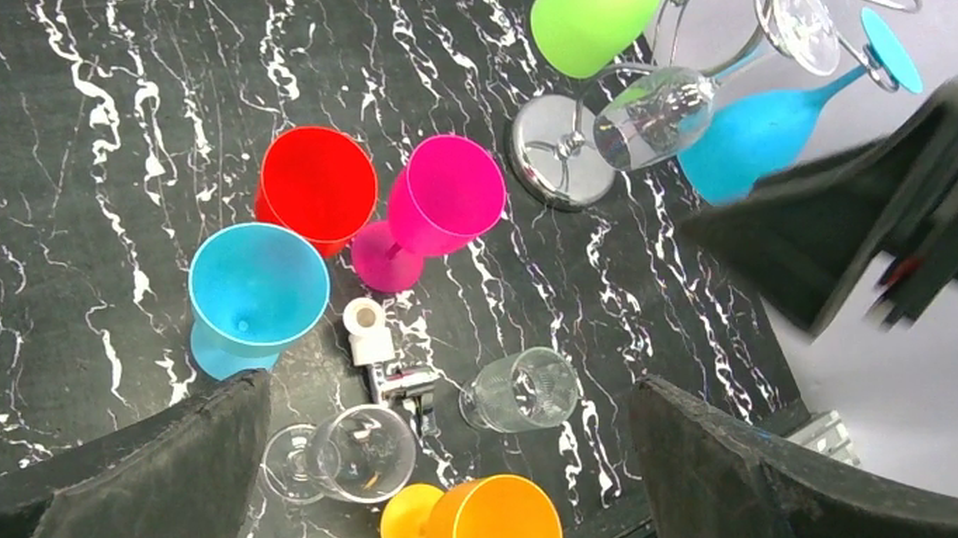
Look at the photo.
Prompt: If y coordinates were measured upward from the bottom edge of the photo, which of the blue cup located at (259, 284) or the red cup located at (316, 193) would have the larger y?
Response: the red cup

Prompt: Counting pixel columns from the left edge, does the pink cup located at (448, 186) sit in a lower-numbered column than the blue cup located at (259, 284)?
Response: no

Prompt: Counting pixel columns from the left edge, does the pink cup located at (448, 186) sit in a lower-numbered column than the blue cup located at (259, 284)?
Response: no

